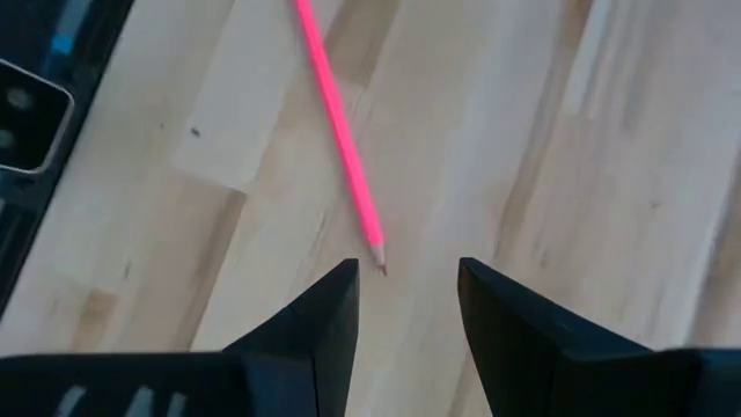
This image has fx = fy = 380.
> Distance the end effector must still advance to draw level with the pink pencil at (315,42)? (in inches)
4.4 in
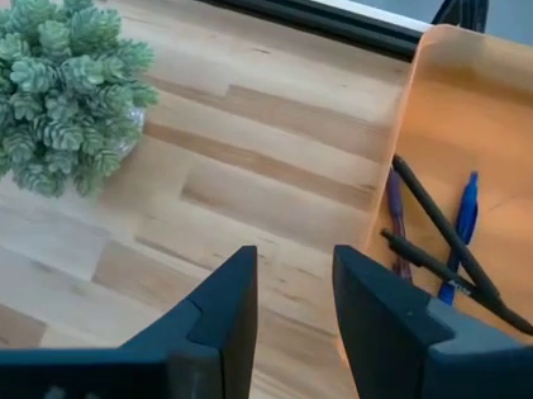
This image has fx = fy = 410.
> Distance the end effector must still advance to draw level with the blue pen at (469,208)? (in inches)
8.3 in
